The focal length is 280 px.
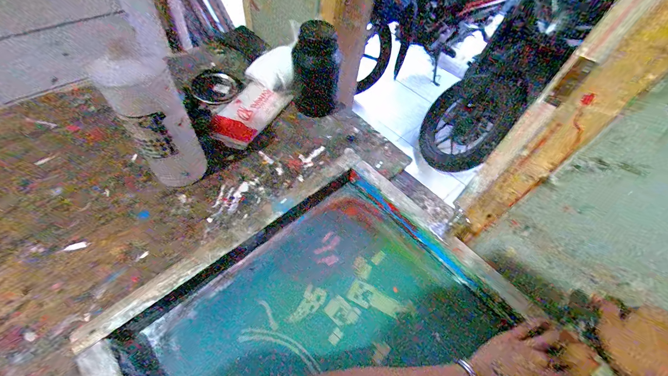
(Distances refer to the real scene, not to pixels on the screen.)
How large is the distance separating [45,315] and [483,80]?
59.33 inches

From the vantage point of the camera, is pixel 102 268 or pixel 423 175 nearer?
pixel 102 268

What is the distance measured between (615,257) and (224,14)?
2349 mm

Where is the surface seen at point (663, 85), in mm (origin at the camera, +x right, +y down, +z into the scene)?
(331, -103, 283)

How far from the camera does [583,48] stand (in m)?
0.394

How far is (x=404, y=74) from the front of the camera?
6.806ft

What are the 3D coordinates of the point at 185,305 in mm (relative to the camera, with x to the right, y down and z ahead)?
(-198, 157, 375)

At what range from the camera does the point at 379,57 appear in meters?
1.525

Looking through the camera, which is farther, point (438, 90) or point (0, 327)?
point (438, 90)

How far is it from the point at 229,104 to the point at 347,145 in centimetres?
26.6

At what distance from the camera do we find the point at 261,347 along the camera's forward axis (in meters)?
0.356

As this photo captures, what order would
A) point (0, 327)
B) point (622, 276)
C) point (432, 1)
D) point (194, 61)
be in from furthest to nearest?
point (432, 1), point (194, 61), point (622, 276), point (0, 327)

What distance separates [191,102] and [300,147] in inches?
9.55

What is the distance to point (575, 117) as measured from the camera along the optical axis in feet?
1.154

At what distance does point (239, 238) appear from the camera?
397mm

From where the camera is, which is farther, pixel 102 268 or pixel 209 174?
pixel 209 174

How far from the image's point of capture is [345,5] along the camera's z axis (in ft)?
1.778

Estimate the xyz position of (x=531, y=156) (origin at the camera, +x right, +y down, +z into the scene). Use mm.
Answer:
(290, -46, 414)

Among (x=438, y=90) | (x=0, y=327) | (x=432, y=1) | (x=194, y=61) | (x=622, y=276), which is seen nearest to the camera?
(x=0, y=327)

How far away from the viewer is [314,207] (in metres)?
0.474

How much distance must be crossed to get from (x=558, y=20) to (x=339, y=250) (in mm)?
1096

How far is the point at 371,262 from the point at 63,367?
40.1 cm

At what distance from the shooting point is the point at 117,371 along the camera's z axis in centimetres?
30.6
